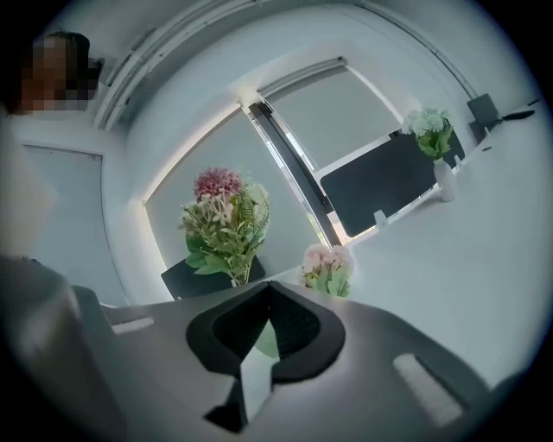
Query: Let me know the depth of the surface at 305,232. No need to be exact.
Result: Roughly 630 mm
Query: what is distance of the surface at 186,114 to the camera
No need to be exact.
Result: Roughly 569 mm
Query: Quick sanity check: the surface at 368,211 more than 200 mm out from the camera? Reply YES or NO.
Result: YES
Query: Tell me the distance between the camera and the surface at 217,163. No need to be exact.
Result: Roughly 723 mm
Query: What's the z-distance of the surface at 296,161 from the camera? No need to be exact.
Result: Roughly 720 mm
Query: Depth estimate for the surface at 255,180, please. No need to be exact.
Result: Roughly 672 mm
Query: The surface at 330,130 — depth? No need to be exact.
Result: Roughly 604 mm
